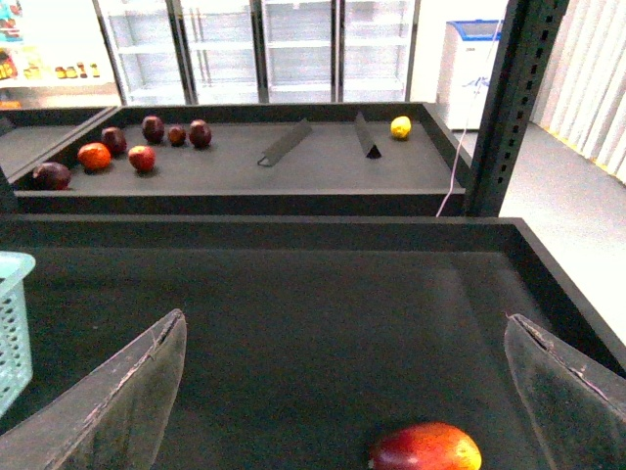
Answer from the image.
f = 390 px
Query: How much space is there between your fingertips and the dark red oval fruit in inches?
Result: 14.4
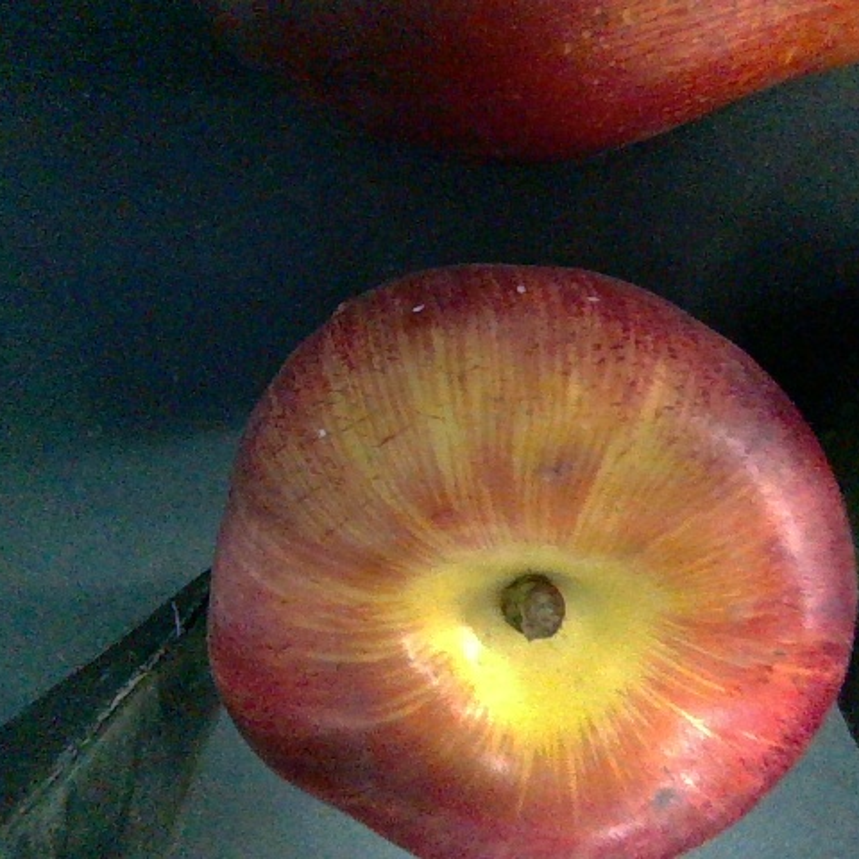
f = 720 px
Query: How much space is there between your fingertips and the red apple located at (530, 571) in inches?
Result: 1.3
